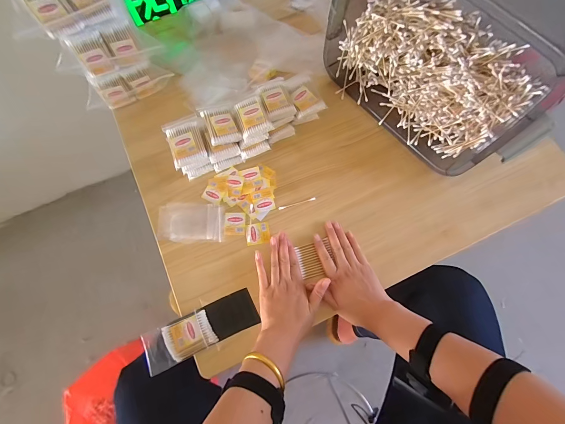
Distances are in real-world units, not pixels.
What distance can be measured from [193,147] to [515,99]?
55.2 centimetres

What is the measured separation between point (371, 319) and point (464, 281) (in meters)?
0.208

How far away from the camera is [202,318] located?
460 mm

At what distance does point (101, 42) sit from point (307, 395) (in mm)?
1019

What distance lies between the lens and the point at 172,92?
61.0cm

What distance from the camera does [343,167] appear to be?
1.788ft

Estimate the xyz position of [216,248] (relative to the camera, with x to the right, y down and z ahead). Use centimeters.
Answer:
(-11.9, 6.5, 49.7)

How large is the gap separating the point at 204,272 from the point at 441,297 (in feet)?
1.388

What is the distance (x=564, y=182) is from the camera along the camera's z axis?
511 mm

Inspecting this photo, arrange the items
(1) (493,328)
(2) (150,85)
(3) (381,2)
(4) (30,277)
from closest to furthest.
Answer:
(1) (493,328) → (3) (381,2) → (2) (150,85) → (4) (30,277)

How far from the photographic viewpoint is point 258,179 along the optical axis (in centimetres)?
53.6

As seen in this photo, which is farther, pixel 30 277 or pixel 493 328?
pixel 30 277

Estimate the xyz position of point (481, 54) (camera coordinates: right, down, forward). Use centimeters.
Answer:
(33.9, -26.9, 47.3)

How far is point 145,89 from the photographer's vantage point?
589 mm

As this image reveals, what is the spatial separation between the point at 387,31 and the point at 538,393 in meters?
0.547

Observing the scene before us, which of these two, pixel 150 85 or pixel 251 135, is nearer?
pixel 251 135

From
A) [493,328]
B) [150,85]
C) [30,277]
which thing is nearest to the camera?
[493,328]

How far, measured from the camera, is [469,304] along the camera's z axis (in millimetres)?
470

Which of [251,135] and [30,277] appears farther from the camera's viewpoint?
[30,277]

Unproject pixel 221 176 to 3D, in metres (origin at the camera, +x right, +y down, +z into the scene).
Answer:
(-0.120, -0.070, 0.545)

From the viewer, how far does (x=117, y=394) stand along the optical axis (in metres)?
0.453

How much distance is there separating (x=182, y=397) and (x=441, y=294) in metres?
0.495

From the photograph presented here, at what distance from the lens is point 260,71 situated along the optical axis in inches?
23.36
